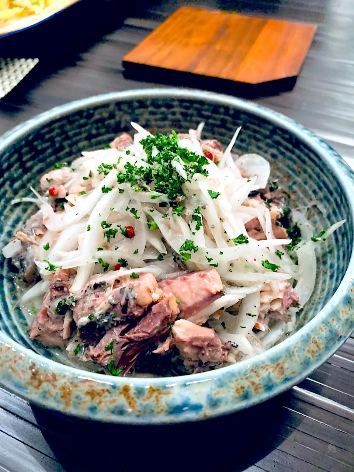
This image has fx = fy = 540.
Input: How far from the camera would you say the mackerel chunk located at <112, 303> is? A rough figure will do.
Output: 18cm
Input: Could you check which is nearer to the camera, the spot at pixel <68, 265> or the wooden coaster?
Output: the spot at pixel <68, 265>
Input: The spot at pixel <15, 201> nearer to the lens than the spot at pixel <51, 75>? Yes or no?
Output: yes
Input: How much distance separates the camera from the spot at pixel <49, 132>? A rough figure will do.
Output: 25cm
